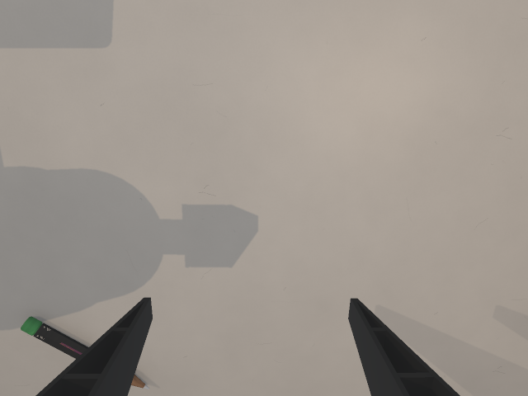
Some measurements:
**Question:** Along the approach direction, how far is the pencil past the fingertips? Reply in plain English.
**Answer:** About 9.3 centimeters, forward only.

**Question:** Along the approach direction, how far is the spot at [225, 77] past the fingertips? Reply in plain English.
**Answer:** About 10.2 centimeters, forward only.

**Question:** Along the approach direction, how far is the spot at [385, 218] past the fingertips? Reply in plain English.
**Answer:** About 10.2 centimeters, forward only.

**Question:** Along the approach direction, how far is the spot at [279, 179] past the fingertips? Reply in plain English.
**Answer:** About 10.2 centimeters, forward only.

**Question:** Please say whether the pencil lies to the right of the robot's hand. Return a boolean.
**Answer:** False

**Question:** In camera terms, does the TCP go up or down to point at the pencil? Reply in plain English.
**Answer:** Move down in the image.

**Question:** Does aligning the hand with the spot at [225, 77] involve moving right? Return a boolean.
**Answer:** False

